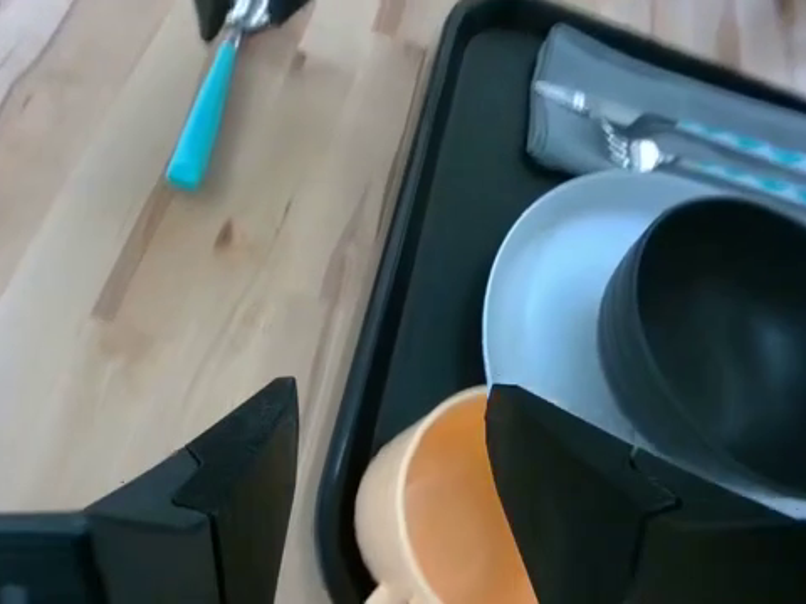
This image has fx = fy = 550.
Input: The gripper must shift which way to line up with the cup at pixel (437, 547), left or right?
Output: Right.
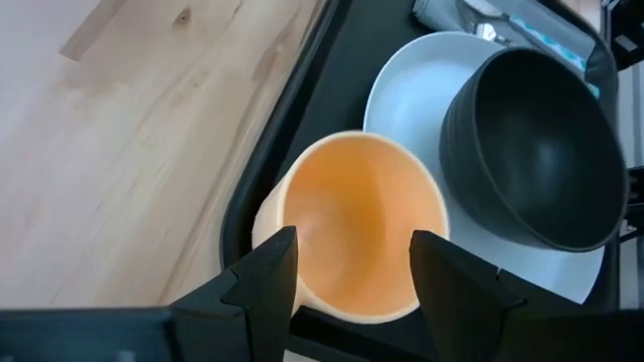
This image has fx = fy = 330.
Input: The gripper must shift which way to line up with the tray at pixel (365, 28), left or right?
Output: Right.
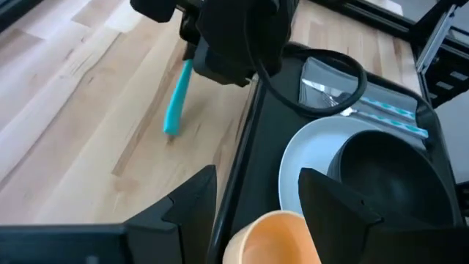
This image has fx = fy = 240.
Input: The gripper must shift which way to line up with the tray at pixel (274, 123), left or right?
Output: Right.
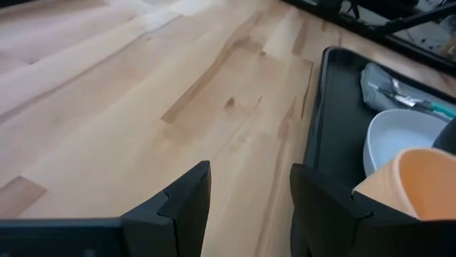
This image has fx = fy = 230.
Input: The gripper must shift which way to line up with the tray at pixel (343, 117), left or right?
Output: Right.
